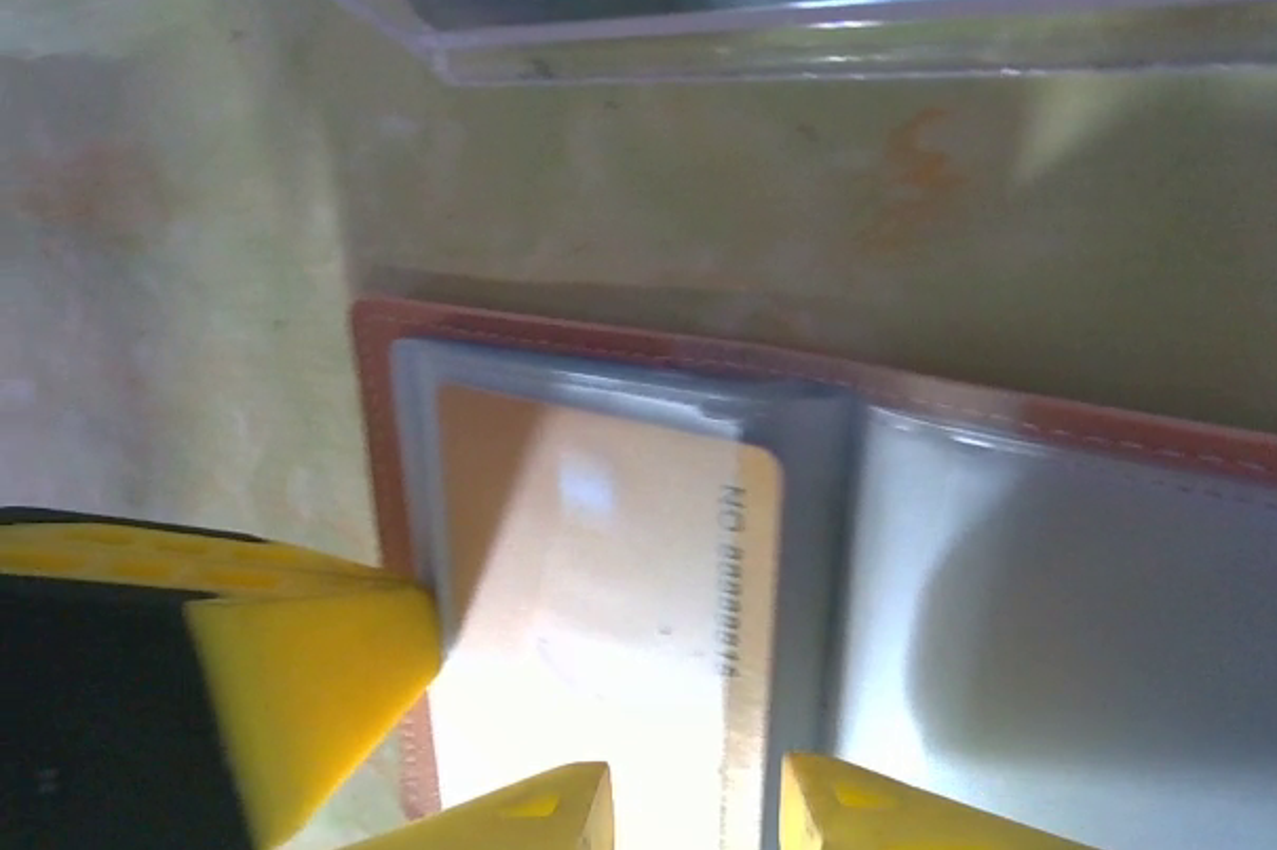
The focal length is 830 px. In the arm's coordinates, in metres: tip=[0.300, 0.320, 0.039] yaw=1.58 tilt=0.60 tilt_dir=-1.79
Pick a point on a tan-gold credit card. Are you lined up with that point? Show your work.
Tan-gold credit card: at (611, 583)
Going straight down, the gripper lands at: (744, 747)
Error right in the picture ≈ -0.019 m
Error up in the picture ≈ 0.017 m
Picture right, in the arm's axes = (cos(yaw), sin(yaw)) = (cos(1.58), sin(1.58)) = (-0.009, 1.000)
Picture up, in the arm's axes = (-sin(yaw), cos(yaw)) = (-1.000, -0.009)
Move = error right * picture right + error up * picture up = -0.019 * (-0.009, 1.000) + 0.017 * (-1.000, -0.009) = (-0.017, -0.019) m
New position = tip + move = (0.300, 0.320) + (-0.017, -0.019) = (0.283, 0.301) m
Distance to move = sqrt((-0.017)^2 + (-0.019)^2) = 0.025 m
Lined up (within 0.02 m)? 0.025 >= 0.02, so no
